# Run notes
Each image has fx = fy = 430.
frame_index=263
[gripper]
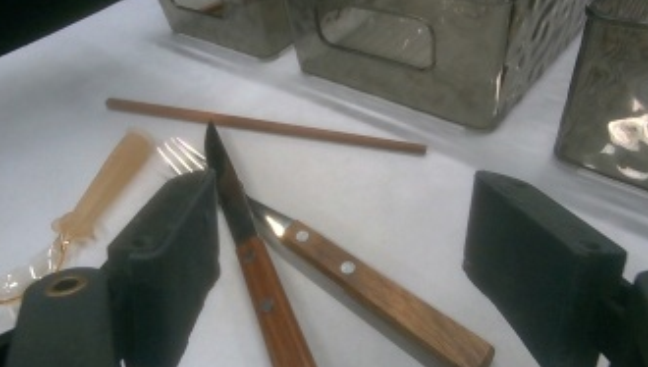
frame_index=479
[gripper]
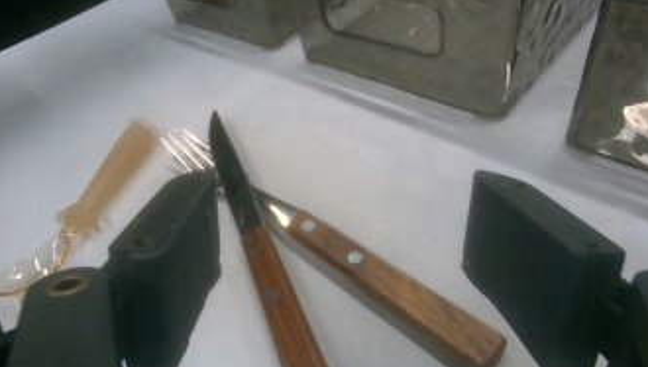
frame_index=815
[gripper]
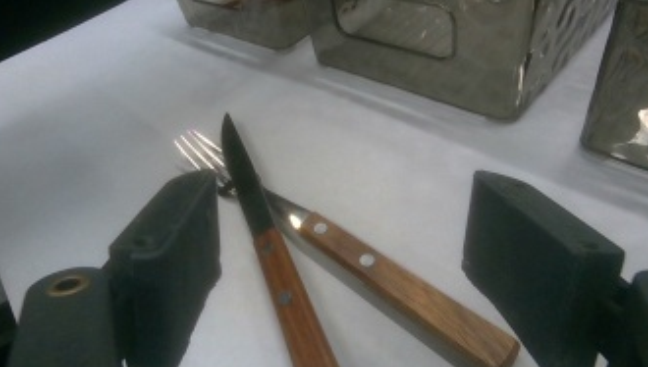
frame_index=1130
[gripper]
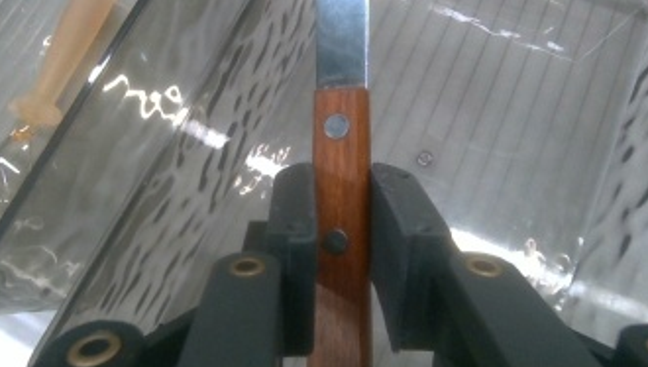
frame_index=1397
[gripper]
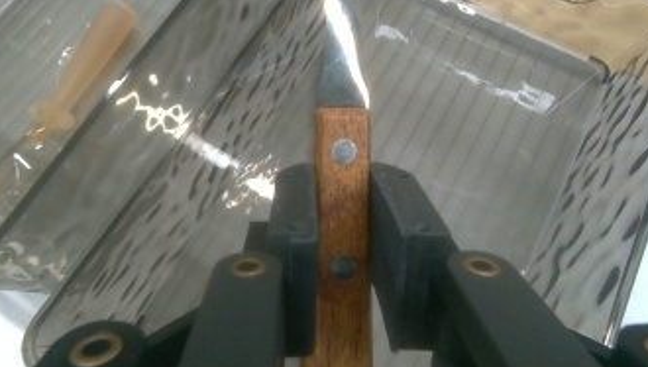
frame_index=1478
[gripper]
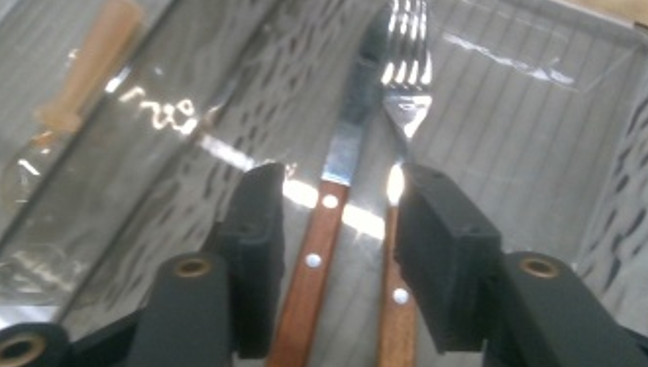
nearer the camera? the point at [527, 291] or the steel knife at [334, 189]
the point at [527, 291]
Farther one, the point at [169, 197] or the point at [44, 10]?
the point at [44, 10]
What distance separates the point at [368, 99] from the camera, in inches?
8.5 inches
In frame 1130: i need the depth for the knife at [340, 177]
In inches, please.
3.4 inches
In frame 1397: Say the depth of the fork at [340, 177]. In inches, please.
3.4 inches
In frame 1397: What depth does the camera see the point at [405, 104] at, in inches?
9.3 inches
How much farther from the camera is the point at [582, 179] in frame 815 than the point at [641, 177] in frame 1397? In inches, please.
1.5 inches
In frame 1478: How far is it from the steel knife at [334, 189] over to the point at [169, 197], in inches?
3.2 inches
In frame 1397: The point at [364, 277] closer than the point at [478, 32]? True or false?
true
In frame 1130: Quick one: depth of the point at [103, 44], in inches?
8.3 inches
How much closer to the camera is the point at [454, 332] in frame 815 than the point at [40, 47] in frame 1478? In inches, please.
3.2 inches
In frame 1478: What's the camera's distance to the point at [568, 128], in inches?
8.4 inches
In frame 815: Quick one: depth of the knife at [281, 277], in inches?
7.0 inches
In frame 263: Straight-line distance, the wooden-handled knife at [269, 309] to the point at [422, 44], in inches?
6.1 inches
